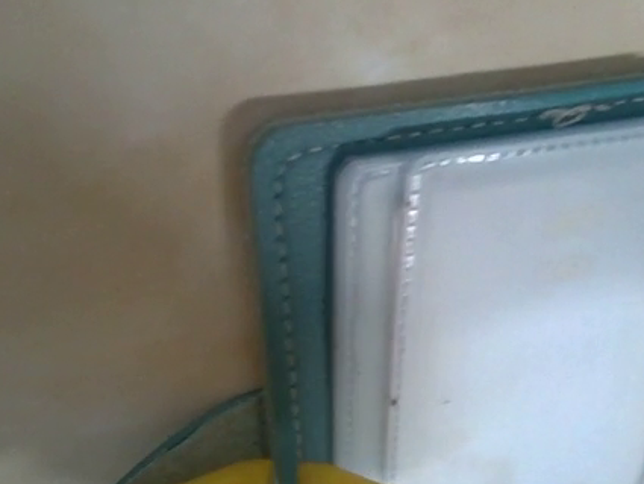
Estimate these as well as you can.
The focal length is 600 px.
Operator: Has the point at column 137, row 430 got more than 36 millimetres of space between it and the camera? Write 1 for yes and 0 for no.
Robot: 1
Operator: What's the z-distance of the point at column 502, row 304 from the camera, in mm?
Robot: 90 millimetres
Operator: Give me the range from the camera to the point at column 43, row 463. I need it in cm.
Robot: 8.4 centimetres
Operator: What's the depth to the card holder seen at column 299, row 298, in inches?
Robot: 3.2 inches
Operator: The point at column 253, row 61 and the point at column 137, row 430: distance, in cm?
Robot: 5.6 centimetres
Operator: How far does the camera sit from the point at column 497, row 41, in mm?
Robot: 79 millimetres
